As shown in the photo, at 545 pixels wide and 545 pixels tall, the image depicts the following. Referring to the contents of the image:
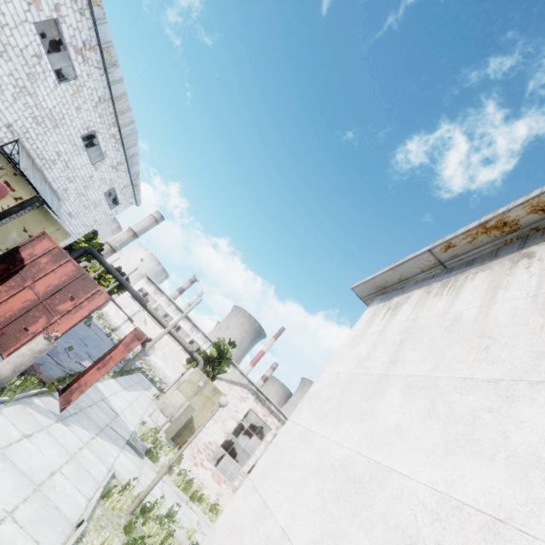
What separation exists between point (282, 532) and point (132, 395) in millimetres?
17982

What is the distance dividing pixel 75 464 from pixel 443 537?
802 cm

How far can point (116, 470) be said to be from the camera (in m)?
7.78

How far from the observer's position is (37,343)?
6785mm

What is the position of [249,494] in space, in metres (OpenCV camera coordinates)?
(-0.41, 4.08, 5.01)

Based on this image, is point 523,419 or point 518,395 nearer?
point 523,419

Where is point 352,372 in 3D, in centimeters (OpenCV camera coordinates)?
(165, 205, 559)

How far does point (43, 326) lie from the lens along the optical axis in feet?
27.6

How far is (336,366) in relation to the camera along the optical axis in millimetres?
6352

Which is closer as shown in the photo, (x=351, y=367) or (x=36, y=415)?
(x=351, y=367)

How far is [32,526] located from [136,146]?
23.1 meters

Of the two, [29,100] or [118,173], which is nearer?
[29,100]

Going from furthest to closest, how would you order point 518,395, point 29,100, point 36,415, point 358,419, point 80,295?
1. point 29,100
2. point 80,295
3. point 36,415
4. point 358,419
5. point 518,395

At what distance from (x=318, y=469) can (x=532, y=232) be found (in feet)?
17.2

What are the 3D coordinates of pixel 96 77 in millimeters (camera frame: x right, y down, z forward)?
(-9902, -11004, 15344)

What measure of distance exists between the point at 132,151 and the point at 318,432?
23866 millimetres

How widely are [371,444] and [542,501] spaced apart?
1.92 meters

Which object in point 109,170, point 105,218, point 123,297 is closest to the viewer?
point 109,170

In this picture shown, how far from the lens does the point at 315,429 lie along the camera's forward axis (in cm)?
503

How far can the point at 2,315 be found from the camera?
29.0ft

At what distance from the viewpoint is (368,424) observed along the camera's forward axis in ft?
13.4

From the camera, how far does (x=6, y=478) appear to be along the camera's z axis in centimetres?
470

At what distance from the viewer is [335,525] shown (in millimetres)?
3203
